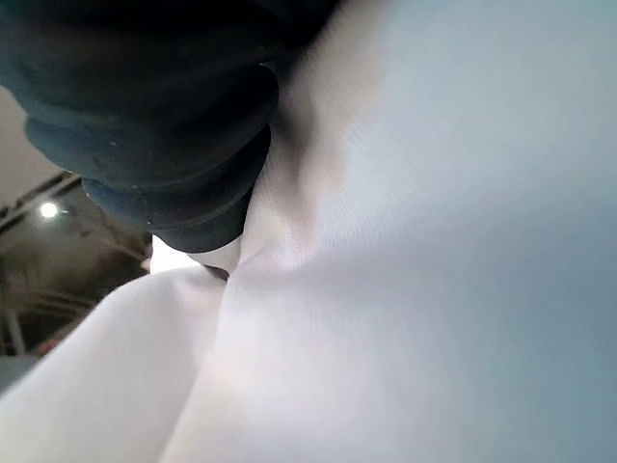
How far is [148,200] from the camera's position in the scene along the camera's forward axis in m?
0.07

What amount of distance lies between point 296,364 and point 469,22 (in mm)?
97

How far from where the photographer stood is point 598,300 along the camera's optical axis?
0.06 m

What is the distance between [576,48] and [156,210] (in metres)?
0.11

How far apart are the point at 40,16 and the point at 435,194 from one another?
0.07m

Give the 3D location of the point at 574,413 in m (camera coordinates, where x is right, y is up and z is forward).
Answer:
(0.056, -0.034, 0.061)

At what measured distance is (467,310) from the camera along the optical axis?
71mm

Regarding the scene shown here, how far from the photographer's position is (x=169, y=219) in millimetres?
69

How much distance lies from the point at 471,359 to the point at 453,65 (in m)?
0.07

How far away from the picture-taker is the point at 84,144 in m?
0.07

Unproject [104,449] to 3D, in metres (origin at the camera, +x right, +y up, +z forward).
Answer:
(-0.044, -0.047, 0.070)

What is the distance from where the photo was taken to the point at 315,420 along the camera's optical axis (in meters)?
0.07

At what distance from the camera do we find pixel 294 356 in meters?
0.08

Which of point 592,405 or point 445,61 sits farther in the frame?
point 445,61

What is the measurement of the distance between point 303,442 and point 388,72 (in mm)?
87

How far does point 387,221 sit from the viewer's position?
7.0 cm

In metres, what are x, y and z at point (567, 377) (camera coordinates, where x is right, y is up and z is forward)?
(0.057, -0.028, 0.063)

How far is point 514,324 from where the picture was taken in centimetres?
7.0

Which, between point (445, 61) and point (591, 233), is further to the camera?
point (445, 61)

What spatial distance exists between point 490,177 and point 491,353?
0.04 meters
